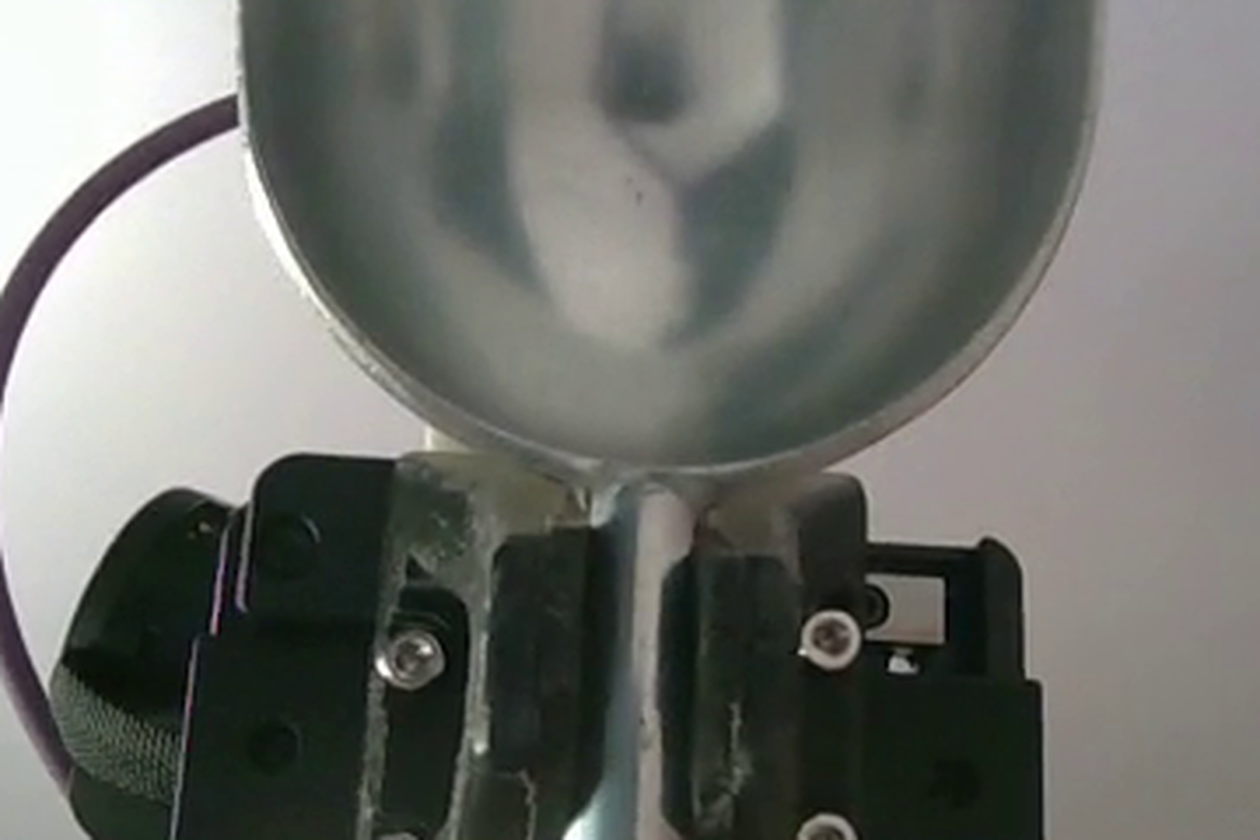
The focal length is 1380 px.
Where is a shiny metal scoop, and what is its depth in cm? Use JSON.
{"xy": [670, 33], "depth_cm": 10.1}
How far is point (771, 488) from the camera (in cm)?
9.7
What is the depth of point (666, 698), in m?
0.090
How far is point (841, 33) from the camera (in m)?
0.101
